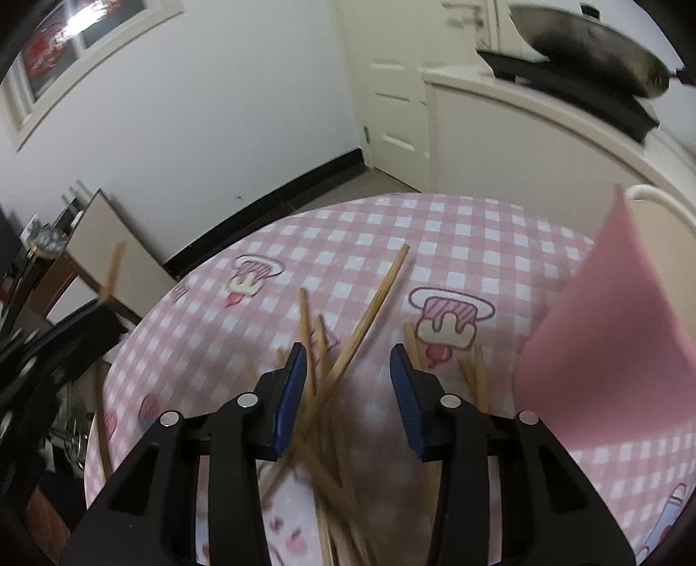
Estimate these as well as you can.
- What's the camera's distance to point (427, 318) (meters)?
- 0.155 m
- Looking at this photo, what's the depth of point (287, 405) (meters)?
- 0.082 m
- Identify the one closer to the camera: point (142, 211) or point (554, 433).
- point (554, 433)
